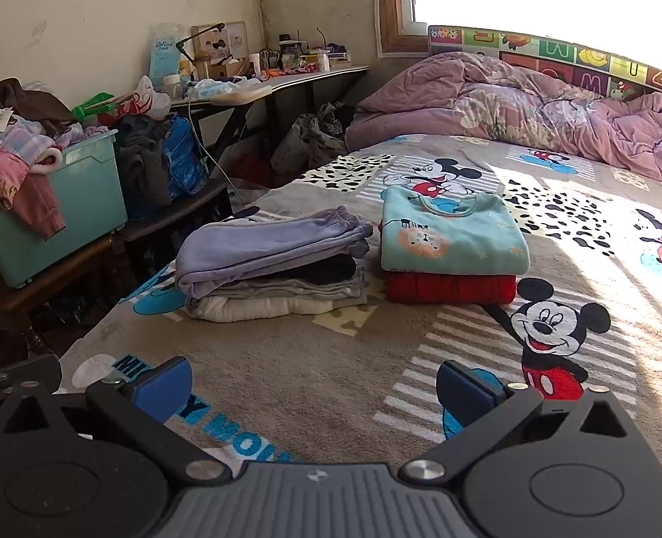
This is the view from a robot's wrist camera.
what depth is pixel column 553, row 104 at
120 centimeters.
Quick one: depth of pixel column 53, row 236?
The camera is 78 centimeters from pixel column 53, row 236.
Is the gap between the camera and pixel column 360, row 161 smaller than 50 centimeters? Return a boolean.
false
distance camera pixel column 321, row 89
Close to 193 centimeters.
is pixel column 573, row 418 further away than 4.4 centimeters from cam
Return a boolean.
true
